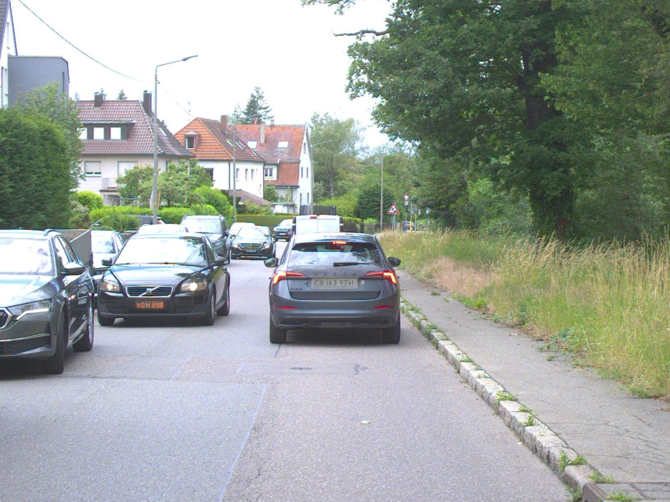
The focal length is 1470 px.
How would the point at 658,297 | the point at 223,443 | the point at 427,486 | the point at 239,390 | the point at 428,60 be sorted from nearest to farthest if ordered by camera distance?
the point at 427,486
the point at 223,443
the point at 239,390
the point at 658,297
the point at 428,60

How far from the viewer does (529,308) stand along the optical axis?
2210cm

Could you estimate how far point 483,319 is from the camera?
922 inches

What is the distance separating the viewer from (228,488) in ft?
28.4

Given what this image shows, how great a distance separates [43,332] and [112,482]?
5621 mm

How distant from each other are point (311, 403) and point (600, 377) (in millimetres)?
3035

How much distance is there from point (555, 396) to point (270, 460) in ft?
12.2

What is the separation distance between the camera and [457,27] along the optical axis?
34569 mm

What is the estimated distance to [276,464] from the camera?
9.57 m

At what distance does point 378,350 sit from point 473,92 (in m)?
15.7

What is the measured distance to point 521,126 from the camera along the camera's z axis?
37.3 metres

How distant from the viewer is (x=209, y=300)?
21.9m

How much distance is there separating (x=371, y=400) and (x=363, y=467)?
363 cm

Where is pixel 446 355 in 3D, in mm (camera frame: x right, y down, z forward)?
(1379, 1283, 18078)

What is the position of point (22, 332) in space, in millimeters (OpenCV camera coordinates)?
(-3001, 781, 14104)

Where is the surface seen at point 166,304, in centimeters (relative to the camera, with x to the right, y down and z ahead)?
(-251, 79, 2174)

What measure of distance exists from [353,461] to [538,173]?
2546cm

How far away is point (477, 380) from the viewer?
14.6 meters

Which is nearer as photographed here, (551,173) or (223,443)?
(223,443)

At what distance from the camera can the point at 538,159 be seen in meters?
34.5

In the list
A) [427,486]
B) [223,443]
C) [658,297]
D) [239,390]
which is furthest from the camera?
[658,297]

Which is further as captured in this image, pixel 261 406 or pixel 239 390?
pixel 239 390

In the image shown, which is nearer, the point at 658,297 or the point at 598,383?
the point at 598,383
